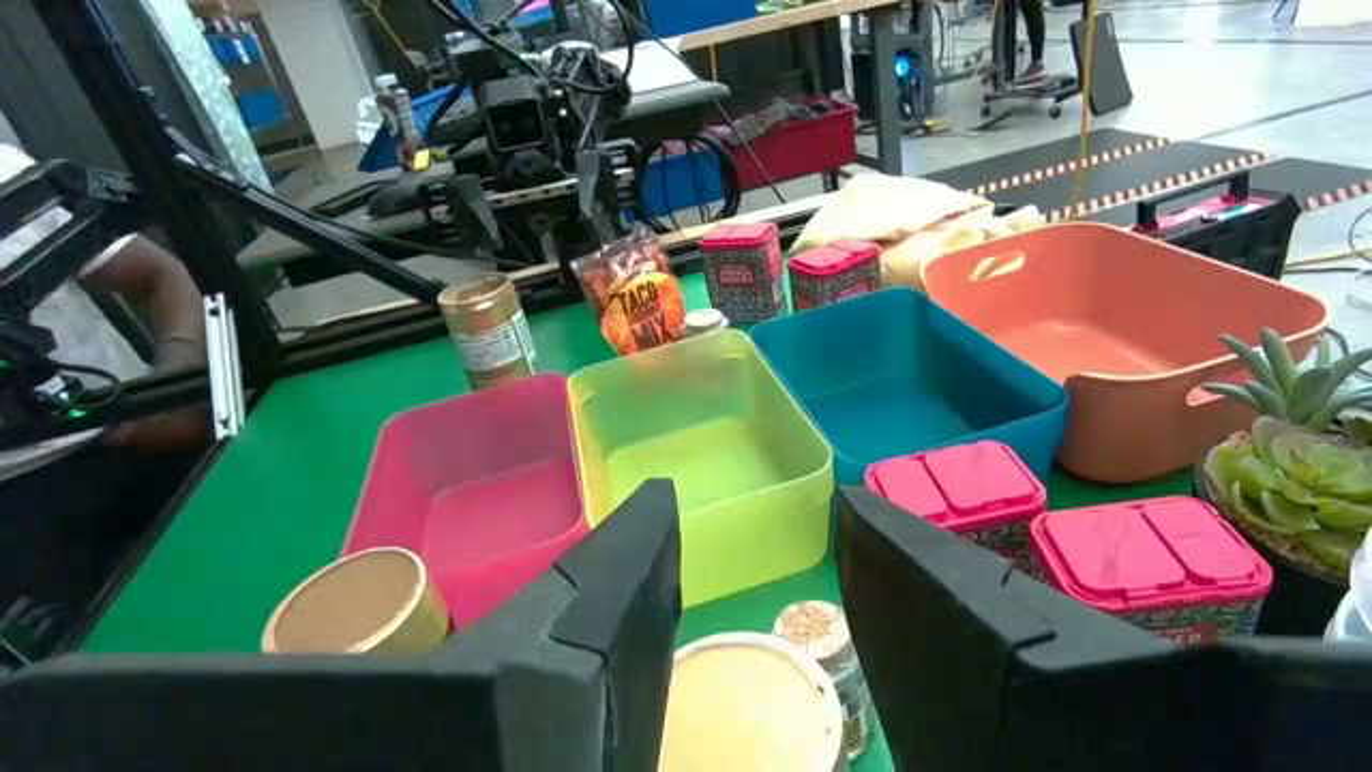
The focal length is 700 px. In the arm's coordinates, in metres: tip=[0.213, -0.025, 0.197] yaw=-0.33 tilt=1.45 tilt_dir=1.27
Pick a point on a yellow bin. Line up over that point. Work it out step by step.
Yellow bin: at (689, 417)
Going straight down, the gripper lands: below the image
Offset right in the image ≈ -0.050 m
Offset up in the image ≈ 0.336 m
Image right, in the arm's axes = (cos(yaw), sin(yaw)) = (cos(-0.33), sin(-0.33)) = (0.946, -0.324)
Image up, in the arm's axes = (-sin(yaw), cos(yaw)) = (0.324, 0.946)
Move = offset right × image right + offset up × image up = -0.050 × (0.946, -0.324) + 0.336 × (0.324, 0.946) = (0.062, 0.334) m
Target = tip + move = (0.213, -0.025) + (0.062, 0.334) = (0.275, 0.309) m
Length of the move = √(0.062² + 0.334²) = 0.340 m
Lined up before moving (within 0.02 m)? 0.340 ≥ 0.02, so no
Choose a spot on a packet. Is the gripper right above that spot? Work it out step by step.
Packet: at (631, 288)
Going straight down, the gripper lands: below the image
Offset right in the image ≈ -0.073 m
Offset up in the image ≈ 0.368 m
Image right, in the arm's axes = (cos(yaw), sin(yaw)) = (cos(-0.33), sin(-0.33)) = (0.946, -0.324)
Image up, in the arm's axes = (-sin(yaw), cos(yaw)) = (0.324, 0.946)
Move = offset right × image right + offset up × image up = -0.073 × (0.946, -0.324) + 0.368 × (0.324, 0.946) = (0.050, 0.372) m
Target = tip + move = (0.213, -0.025) + (0.050, 0.372) = (0.263, 0.347) m
Length of the move = √(0.050² + 0.372²) = 0.375 m
Lined up (within 0.02 m)? 0.375 ≥ 0.02, so no
